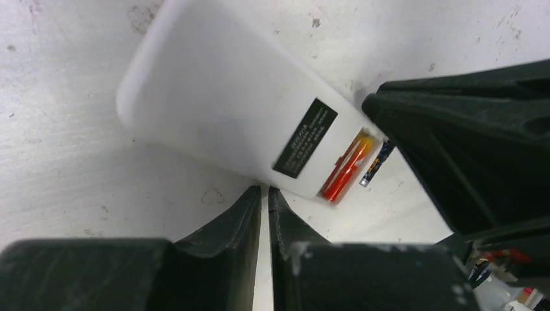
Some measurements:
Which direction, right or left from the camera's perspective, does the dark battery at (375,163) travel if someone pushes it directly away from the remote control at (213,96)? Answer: right
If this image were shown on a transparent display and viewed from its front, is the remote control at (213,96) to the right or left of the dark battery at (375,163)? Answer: left
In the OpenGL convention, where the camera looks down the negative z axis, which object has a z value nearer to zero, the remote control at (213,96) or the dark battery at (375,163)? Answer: the remote control
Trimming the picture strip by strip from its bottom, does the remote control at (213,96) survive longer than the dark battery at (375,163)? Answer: yes
